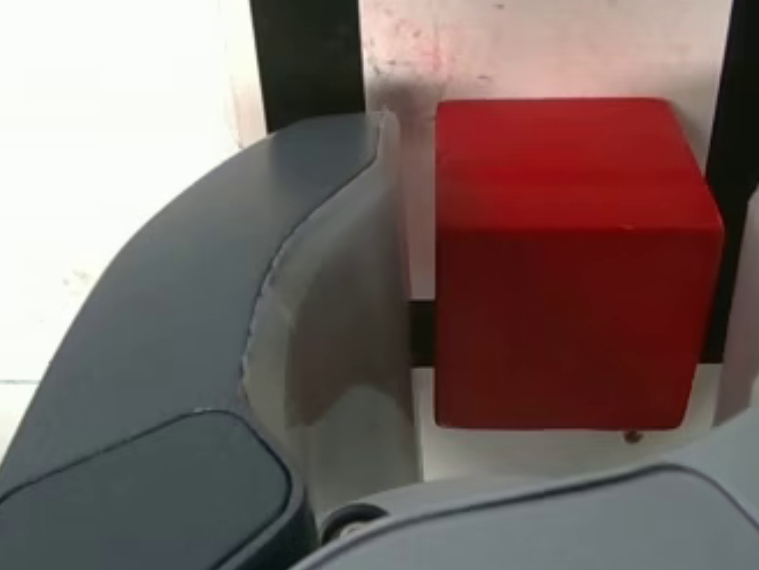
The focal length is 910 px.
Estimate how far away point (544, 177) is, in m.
0.14
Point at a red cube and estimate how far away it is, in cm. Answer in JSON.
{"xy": [577, 216], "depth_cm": 12.6}
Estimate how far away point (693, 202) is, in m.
0.13
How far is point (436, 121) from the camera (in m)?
0.15
